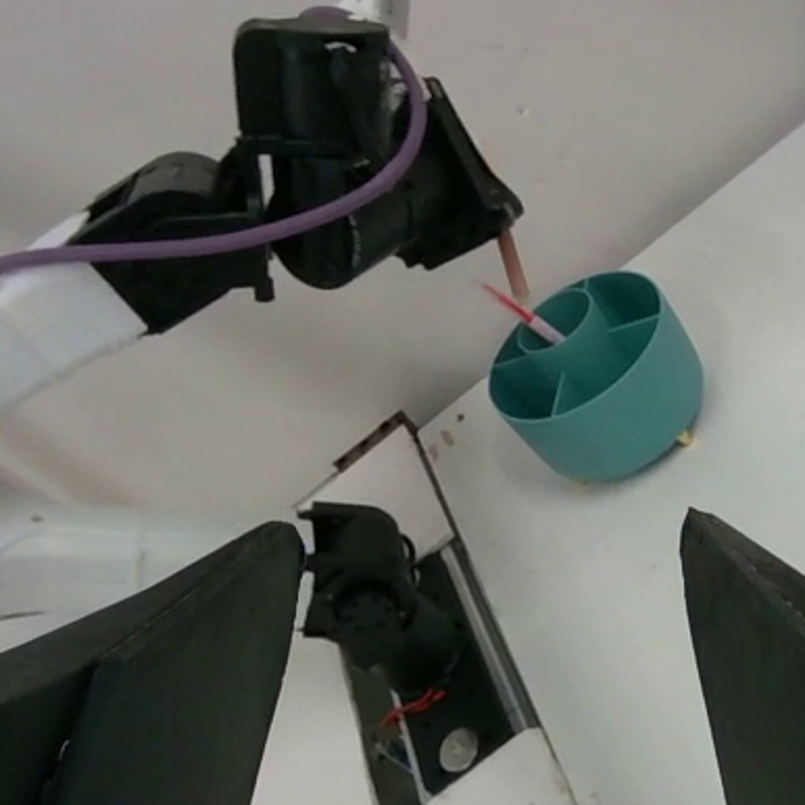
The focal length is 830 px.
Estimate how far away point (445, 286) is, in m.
0.81
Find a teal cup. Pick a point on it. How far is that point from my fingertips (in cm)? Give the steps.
Where the fingertips would meet: pixel (490, 536), depth: about 14.9 cm
Teal cup: pixel (601, 401), depth: about 54.4 cm
Forward = object depth - fingertip depth = 54.4 - 14.9 = 39.5 cm
Right of the fingertips: about 5.9 cm
Down from the fingertips: about -3.8 cm
Straight-line distance = sqrt(forward^2 + right^2 + down^2) = sqrt(39.5^2 + 5.9^2 + (-3.8)^2) = 40.1 cm
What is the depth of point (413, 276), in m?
0.79
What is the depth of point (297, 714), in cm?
66.3
